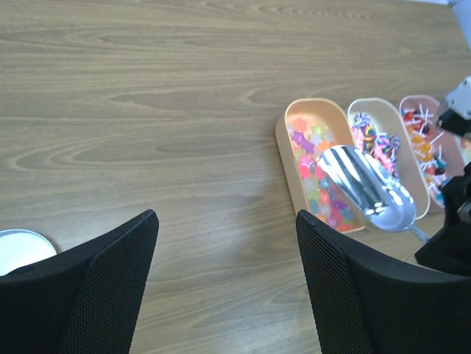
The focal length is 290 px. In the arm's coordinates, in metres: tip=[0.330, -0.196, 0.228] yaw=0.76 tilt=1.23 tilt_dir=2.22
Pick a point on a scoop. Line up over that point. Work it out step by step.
Scoop: at (378, 195)
Spot straight below the gripper: (181, 253)
Offset right in the image ≈ 0.197 m
Offset up in the image ≈ 0.055 m
Image right, in the arm's axes = (cos(yaw), sin(yaw)) = (cos(0.76), sin(0.76)) = (0.725, 0.689)
Image up, in the arm's axes = (-sin(yaw), cos(yaw)) = (-0.689, 0.725)
Move = offset right · image right + offset up · image up = 0.197 · (0.725, 0.689) + 0.055 · (-0.689, 0.725) = (0.105, 0.176) m
Target = tip + move = (0.330, -0.196) + (0.105, 0.176) = (0.435, -0.020) m
Distance to move = √(0.105² + 0.176²) = 0.205 m
Lined up to begin with (within 0.02 m)? 0.205 ≥ 0.02, so no
